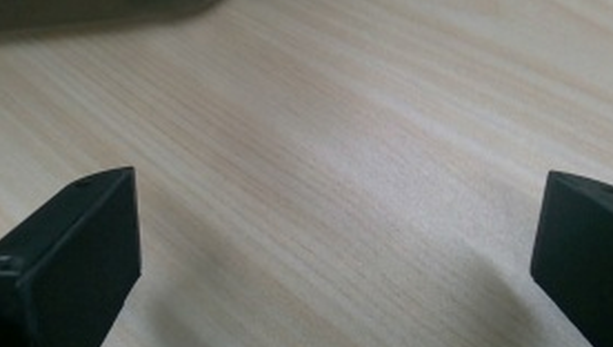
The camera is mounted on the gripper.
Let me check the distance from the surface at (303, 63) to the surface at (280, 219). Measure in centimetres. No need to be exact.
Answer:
5
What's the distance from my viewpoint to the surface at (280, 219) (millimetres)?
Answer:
113
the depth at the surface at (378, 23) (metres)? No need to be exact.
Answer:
0.14
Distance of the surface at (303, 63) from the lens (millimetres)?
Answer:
134
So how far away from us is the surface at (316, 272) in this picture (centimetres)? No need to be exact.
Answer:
11
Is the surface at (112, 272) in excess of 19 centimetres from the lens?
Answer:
No.
